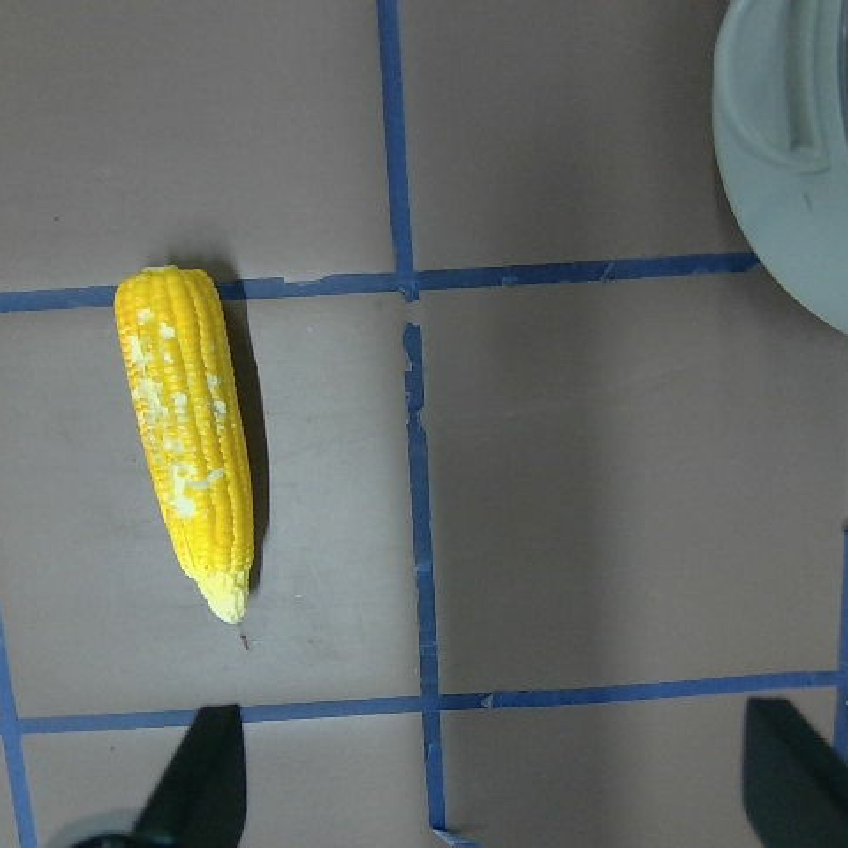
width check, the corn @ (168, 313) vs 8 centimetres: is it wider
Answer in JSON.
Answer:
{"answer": false}
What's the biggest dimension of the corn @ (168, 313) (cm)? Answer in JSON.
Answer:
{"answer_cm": 18.1}
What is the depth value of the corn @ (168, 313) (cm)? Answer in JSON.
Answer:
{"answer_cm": 37.5}
